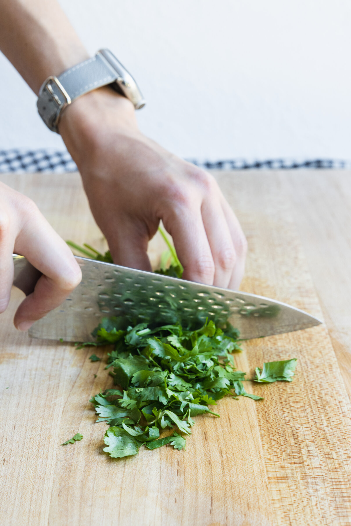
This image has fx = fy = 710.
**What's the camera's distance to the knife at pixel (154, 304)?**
438 millimeters

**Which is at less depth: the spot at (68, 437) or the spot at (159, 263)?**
the spot at (68, 437)

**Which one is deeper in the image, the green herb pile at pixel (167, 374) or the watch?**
the watch

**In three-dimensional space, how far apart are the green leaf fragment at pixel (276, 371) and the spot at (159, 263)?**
144 millimeters

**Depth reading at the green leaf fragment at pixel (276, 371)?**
426 millimeters

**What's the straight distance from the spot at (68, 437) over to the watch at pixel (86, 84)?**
241 millimeters

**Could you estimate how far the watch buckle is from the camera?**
490 millimeters

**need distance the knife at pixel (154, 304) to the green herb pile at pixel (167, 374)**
51 millimeters

